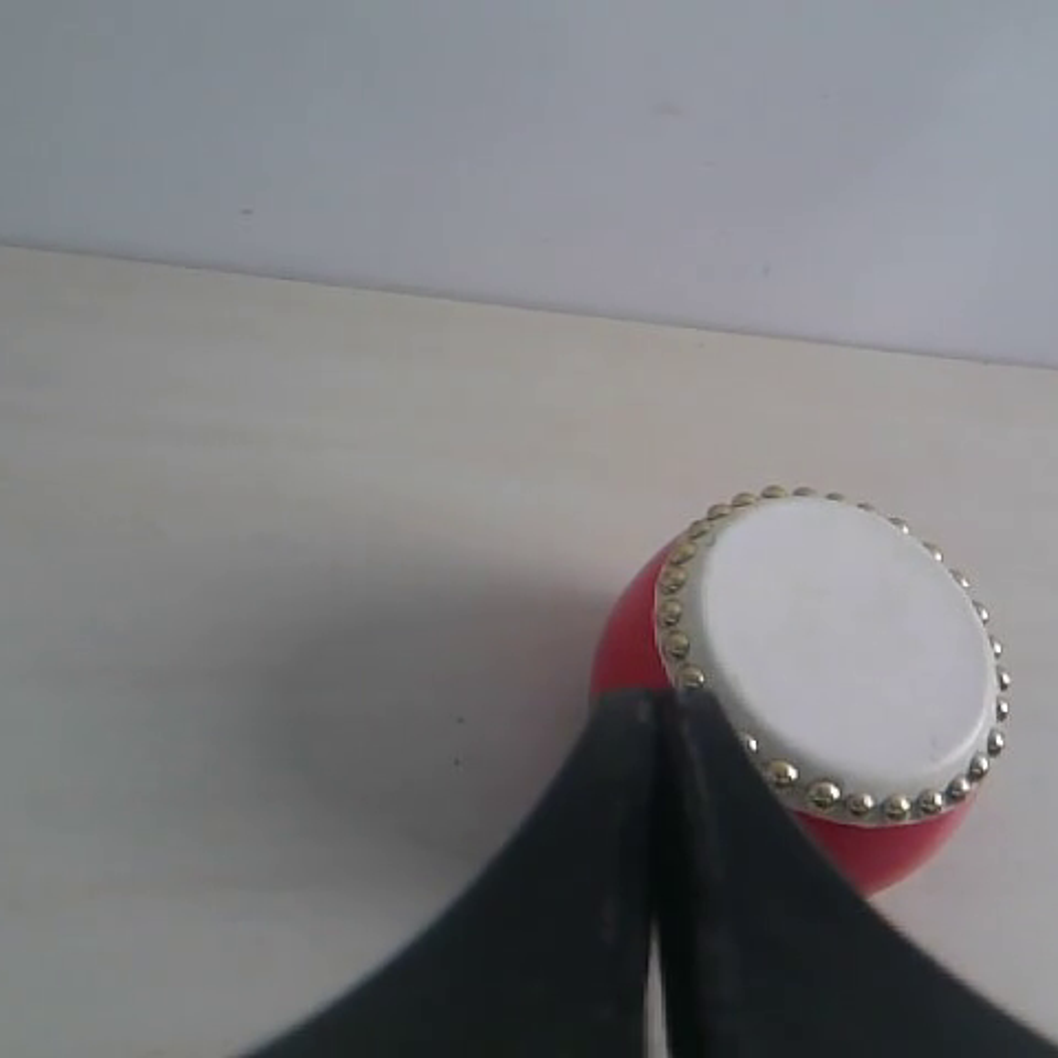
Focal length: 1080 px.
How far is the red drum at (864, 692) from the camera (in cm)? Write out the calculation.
Physical size ~ 12.6 cm
Opposite edges: (664, 547), (983, 779)
Size in the image = sqrt((983 - 664)**2 + (779 - 547)**2) = 394 px
Depth = focal length * physical size / size in the image = 1080 * 12.6 / 394 = 34.5 cm
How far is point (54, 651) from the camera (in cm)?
38.8
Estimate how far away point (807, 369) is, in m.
0.611
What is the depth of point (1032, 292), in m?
0.623
